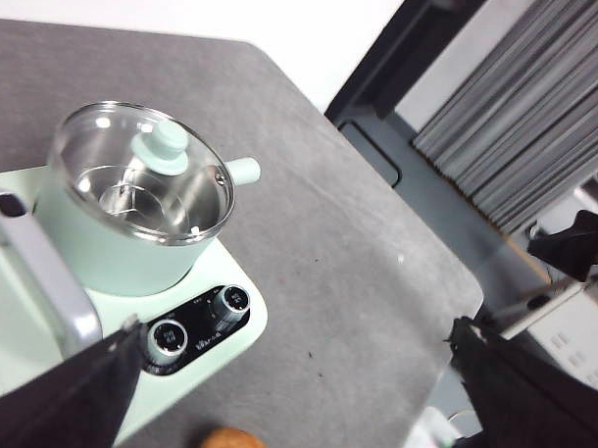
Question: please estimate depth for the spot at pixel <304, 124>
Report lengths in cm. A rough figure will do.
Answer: About 94 cm from the camera.

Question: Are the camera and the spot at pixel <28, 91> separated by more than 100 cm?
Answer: Nope

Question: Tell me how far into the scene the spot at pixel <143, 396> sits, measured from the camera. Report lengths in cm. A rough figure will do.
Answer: 35 cm from the camera.

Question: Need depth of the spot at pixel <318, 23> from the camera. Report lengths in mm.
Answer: 1228 mm, roughly.

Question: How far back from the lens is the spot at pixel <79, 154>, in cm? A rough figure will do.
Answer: About 36 cm from the camera.

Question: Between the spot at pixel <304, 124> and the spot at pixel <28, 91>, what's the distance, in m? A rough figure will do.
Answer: Just about 0.52 m.

